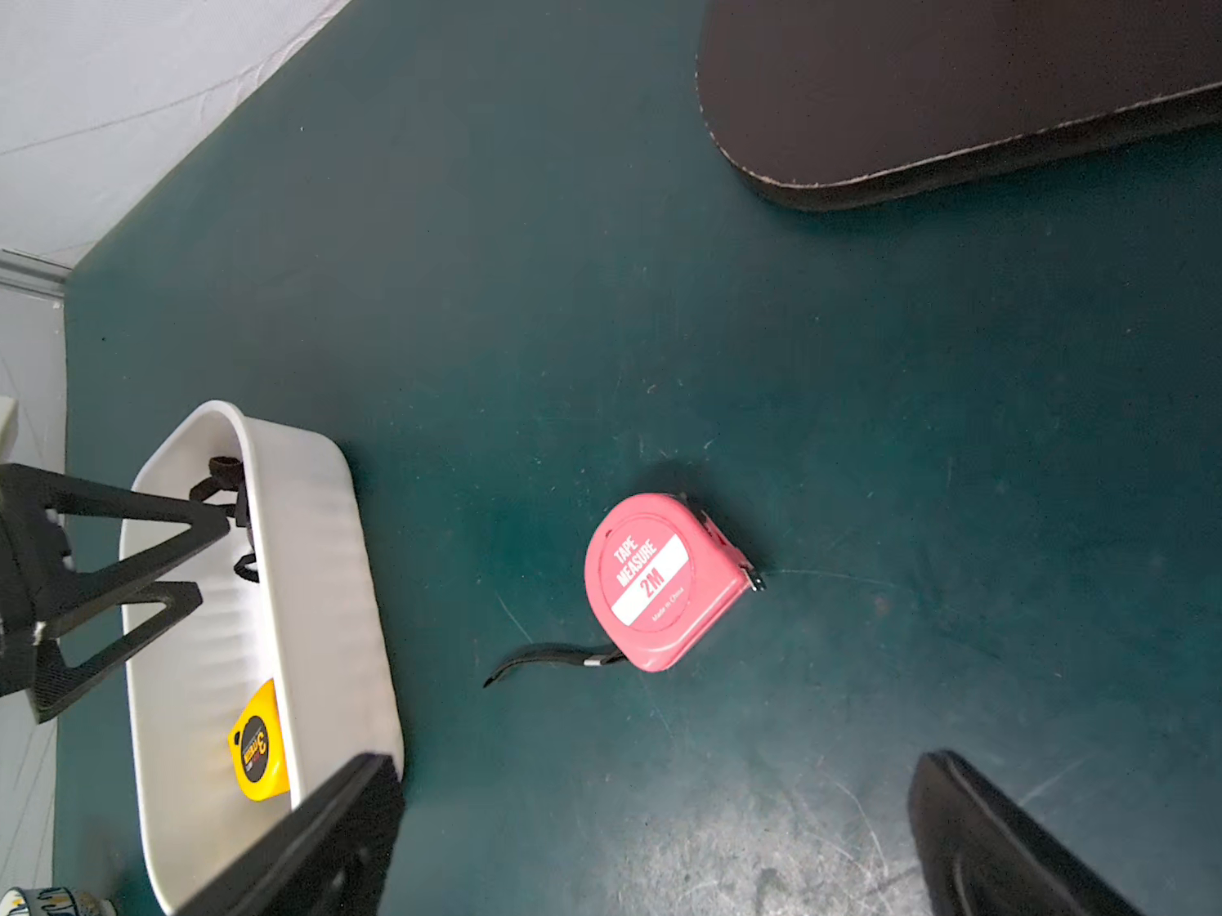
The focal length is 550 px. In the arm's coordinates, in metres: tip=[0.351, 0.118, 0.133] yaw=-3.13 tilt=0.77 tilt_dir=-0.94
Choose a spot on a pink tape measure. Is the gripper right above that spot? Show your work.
Pink tape measure: at (665, 574)
Where the gripper would land: (818, 674)
Error right in the image ≈ -0.052 m
Error up in the image ≈ 0.034 m
Image right, in the arm's axes = (cos(yaw), sin(yaw)) = (cos(-3.13), sin(-3.13)) = (-1.000, -0.012)
Image up, in the arm's axes = (-sin(yaw), cos(yaw)) = (0.012, -1.000)
Move = error right · image right + error up · image up = -0.052 · (-1.000, -0.012) + 0.034 · (0.012, -1.000) = (0.052, -0.033) m
Goal = tip + move = (0.351, 0.118) + (0.052, -0.033) = (0.403, 0.085) m
Length of the move = √(0.052² + (-0.033)²) = 0.062 m
Lined up (within 0.02 m)? 0.062 ≥ 0.02, so no
